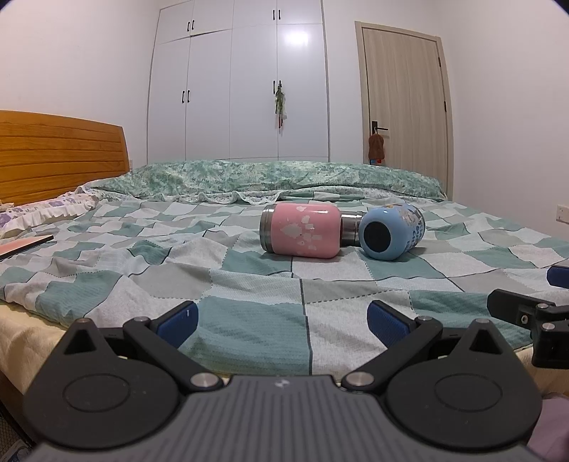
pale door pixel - column 404, row 96
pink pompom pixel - Can't see any pink pompom.
